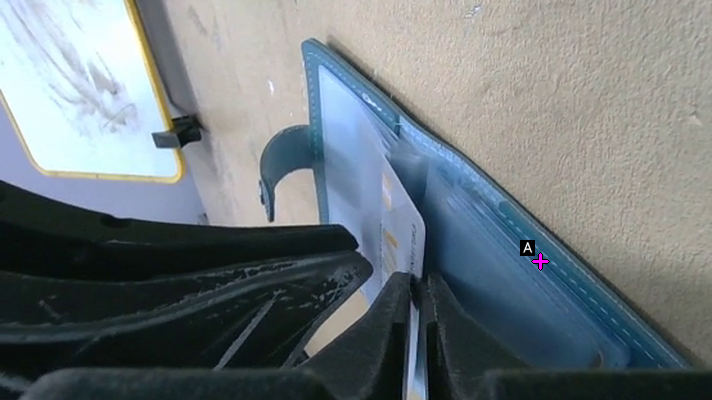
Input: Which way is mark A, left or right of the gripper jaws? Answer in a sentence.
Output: That's right.
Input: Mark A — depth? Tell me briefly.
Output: Roughly 116 millimetres.
